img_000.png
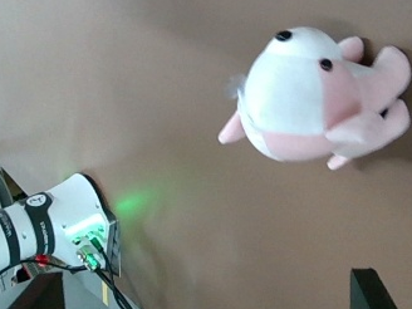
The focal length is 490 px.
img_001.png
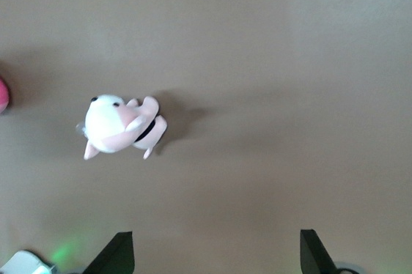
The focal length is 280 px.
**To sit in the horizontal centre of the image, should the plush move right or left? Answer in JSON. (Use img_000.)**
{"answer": "left"}

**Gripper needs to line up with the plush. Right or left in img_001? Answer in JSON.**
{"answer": "left"}

